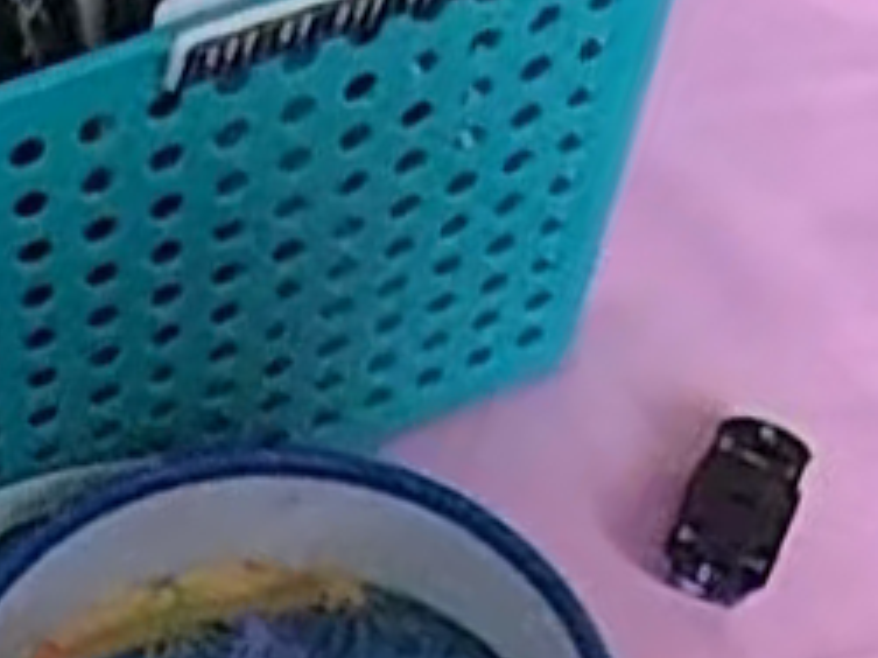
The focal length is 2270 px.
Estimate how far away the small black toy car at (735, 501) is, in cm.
69.8
